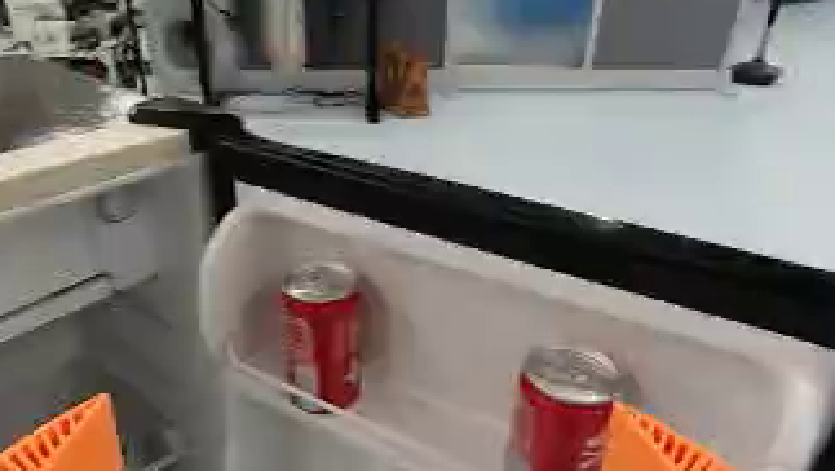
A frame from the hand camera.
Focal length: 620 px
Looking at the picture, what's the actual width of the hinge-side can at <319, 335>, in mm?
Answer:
I'd estimate 52mm.
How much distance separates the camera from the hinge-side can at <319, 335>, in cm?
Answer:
It's roughly 42.4cm from the lens.
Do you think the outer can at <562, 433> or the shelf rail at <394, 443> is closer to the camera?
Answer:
The outer can is closest.
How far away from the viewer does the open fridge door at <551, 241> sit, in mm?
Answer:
It's roughly 356mm from the lens.
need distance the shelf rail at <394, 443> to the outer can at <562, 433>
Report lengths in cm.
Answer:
Just about 12.3cm.
